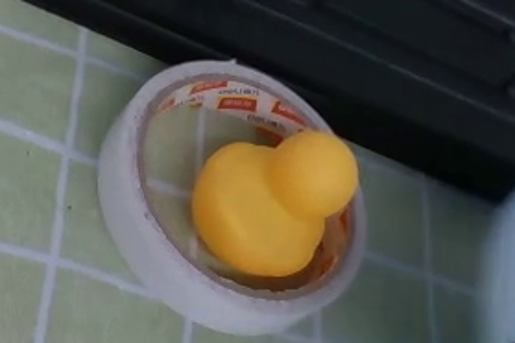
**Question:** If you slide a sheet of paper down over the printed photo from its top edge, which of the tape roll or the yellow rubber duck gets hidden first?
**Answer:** the yellow rubber duck

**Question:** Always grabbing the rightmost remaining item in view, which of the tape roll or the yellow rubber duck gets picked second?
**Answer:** the tape roll

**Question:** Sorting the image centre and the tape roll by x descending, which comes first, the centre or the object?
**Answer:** the centre

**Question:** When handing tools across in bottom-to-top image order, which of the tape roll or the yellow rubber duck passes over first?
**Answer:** the tape roll

